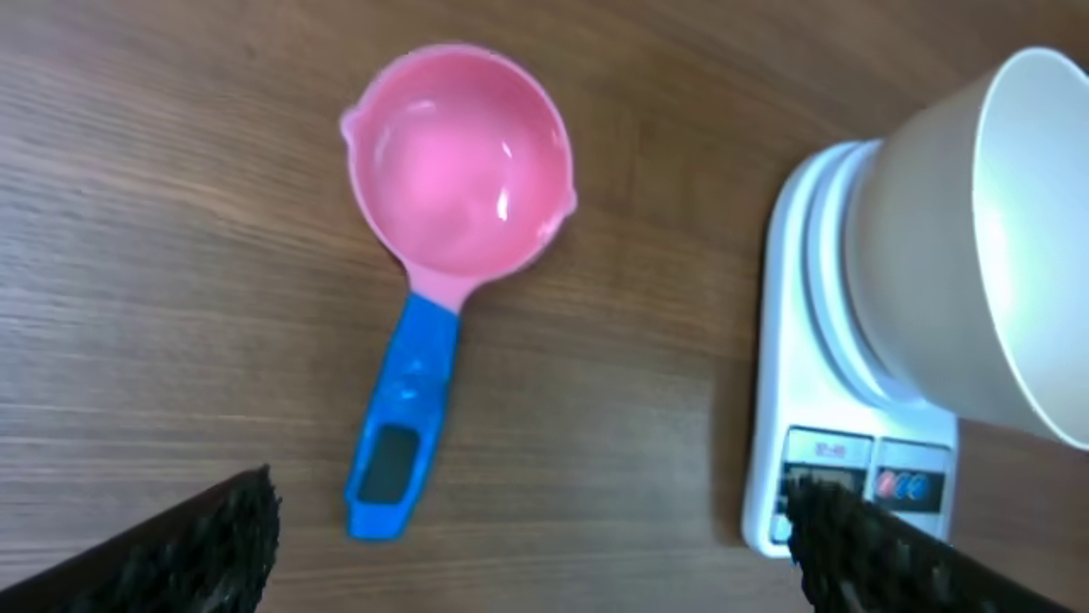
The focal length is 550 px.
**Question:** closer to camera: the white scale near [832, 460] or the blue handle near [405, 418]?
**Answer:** The blue handle.

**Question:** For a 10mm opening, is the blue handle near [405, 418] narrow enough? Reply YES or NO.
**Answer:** NO.

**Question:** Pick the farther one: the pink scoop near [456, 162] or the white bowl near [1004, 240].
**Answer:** The white bowl.

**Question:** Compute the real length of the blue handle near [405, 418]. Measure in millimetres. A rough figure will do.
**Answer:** 79mm.

